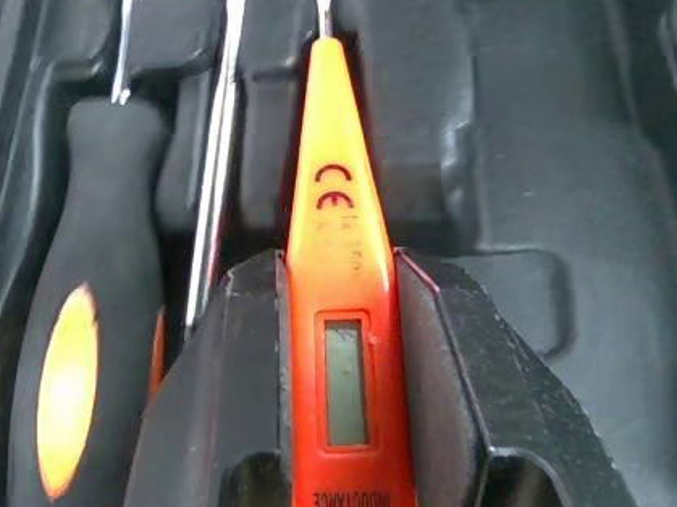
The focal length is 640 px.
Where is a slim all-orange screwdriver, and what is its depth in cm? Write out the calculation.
Position in the image: (338, 335)
Edges: (290, 289), (395, 287)
Apparent size = √((395 - 290)² + (289 - 287)²) = 105 px
True size ≈ 1.5 cm
Depth = focal length × true size / apparent size = 640 × 1.5 / 105 = 9.1 cm
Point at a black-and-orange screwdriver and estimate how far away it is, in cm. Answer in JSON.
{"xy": [86, 368], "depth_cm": 9.8}
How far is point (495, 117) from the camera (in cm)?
12.0
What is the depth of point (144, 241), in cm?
10.6
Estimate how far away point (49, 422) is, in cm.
9.6
